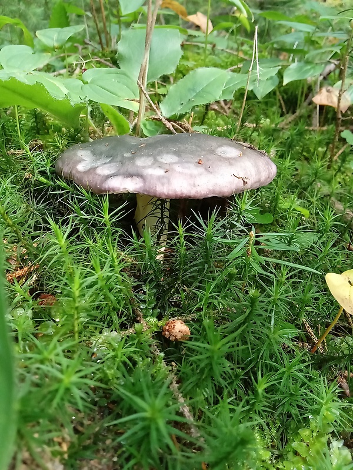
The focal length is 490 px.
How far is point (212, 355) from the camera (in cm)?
19.0
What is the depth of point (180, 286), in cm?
23.5
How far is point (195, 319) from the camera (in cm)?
22.1
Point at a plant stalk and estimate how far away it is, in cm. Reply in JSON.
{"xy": [248, 79], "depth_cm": 28.2}
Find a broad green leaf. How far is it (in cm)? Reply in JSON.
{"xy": [195, 90], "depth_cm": 30.6}
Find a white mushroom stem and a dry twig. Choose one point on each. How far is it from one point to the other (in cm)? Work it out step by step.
White mushroom stem: at (152, 215), depth ≈ 27.2 cm
Dry twig: at (156, 108), depth ≈ 29.8 cm
Gap in the image plane ≈ 6.7 cm
Depth gap = 29.8 - 27.2 = 2.6 cm
Straight-line distance = √(gap in the image plane² + depth gap²) = √(6.7² + 2.6²) = 7.2 cm
